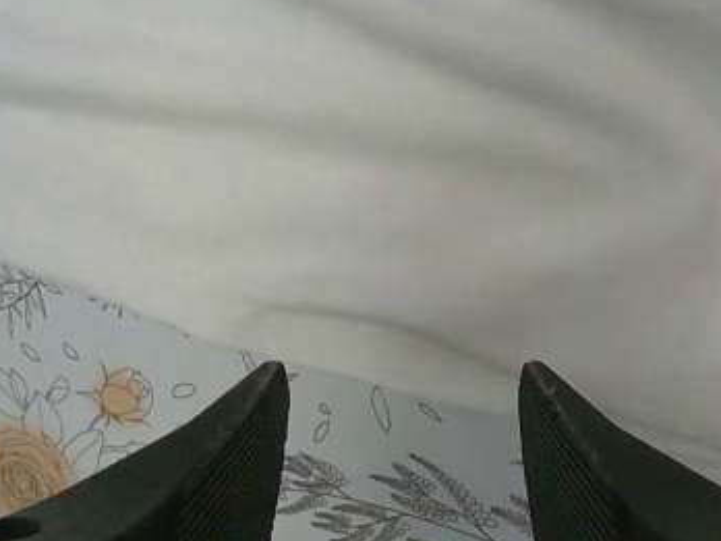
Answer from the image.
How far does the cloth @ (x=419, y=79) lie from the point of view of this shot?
around 19.2 centimetres
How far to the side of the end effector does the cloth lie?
0.4 centimetres to the right
